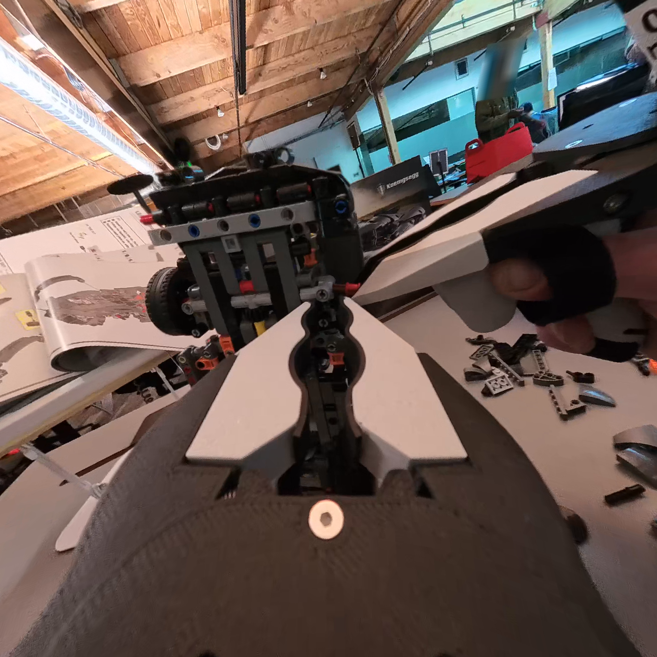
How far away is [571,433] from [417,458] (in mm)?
263

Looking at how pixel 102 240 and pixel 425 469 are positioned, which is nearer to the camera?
pixel 425 469

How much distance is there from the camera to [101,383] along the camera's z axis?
31.5 cm

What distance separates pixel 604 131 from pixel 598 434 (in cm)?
23.3

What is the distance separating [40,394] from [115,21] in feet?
14.943

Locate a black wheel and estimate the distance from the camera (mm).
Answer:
(165, 302), 147 mm

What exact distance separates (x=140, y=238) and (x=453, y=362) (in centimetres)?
52.8

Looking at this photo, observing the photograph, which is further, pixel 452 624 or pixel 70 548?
pixel 70 548

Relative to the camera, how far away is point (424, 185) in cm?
52.2

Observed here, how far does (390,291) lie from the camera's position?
133 mm

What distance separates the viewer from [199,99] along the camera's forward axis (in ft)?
14.944

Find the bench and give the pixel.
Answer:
(496, 413)

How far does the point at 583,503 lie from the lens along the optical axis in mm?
193

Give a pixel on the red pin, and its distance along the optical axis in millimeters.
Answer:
(350, 287), 145 millimeters

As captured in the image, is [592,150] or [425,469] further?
[592,150]

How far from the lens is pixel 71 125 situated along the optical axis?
2.759 metres

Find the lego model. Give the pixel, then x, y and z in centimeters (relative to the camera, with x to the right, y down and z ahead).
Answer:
[248, 256], at (-3.8, -3.5, 13.3)

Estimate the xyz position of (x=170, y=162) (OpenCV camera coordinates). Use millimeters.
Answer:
(-2612, -2741, 4549)

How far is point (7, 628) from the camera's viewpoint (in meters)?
0.276

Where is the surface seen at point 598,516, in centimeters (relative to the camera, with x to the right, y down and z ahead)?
(18.1, 12.6, 18.4)

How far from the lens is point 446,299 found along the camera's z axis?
136mm
